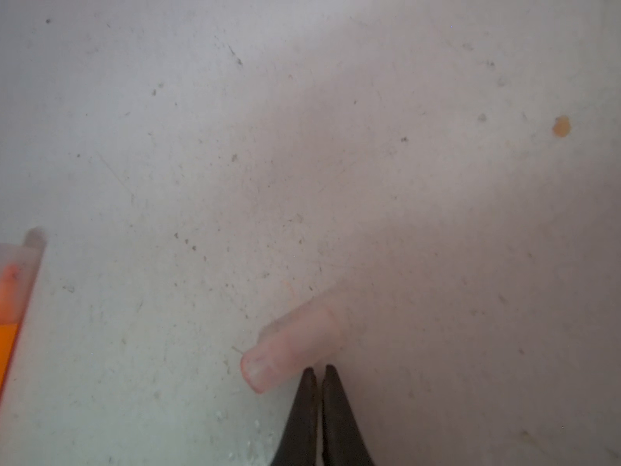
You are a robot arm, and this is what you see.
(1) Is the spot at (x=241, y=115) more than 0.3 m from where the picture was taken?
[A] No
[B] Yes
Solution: A
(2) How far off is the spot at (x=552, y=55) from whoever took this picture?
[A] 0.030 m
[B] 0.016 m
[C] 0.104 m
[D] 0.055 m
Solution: C
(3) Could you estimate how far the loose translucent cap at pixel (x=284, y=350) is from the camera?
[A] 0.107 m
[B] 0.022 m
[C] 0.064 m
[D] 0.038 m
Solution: A
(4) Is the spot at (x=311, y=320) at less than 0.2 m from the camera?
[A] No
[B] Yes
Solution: B
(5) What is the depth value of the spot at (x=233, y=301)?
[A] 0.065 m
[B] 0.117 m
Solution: B
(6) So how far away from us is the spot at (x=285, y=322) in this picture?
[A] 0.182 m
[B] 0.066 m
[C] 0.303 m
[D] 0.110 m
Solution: D
